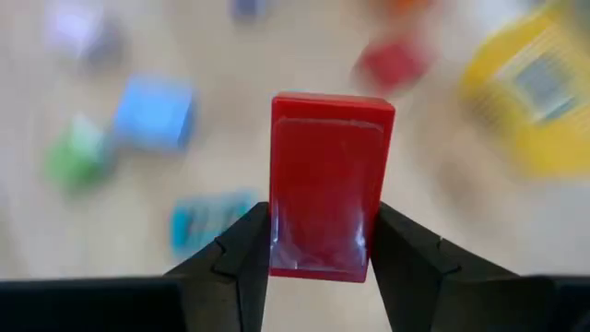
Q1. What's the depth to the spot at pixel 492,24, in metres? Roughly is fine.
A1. approx. 0.35 metres

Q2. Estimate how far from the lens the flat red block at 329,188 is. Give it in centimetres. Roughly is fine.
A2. approx. 9 centimetres

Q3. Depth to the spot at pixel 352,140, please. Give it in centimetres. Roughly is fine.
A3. approx. 8 centimetres

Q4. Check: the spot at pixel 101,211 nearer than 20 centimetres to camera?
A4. no

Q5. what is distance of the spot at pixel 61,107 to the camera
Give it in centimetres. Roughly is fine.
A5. approx. 26 centimetres

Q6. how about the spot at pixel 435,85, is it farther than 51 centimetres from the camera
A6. no

